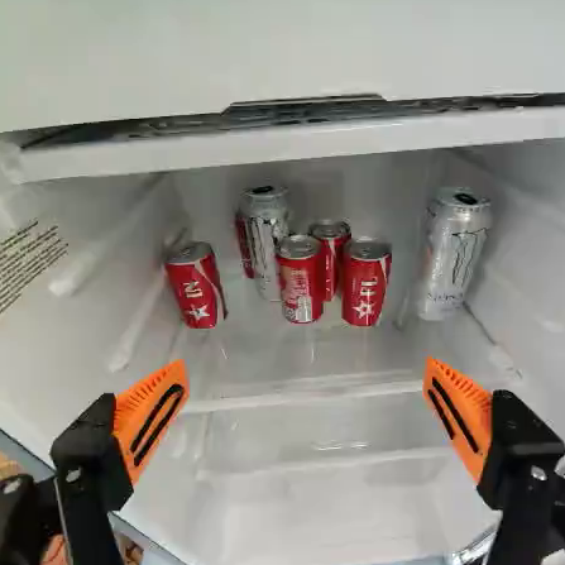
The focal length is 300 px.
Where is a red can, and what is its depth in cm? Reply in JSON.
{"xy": [196, 283], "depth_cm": 35.5}
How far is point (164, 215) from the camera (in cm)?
37.9
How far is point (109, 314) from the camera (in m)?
0.26
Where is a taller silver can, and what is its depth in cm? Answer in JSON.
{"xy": [450, 254], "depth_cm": 32.5}
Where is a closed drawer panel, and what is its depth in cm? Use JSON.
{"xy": [303, 48], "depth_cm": 13.9}
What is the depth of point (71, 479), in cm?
10.1
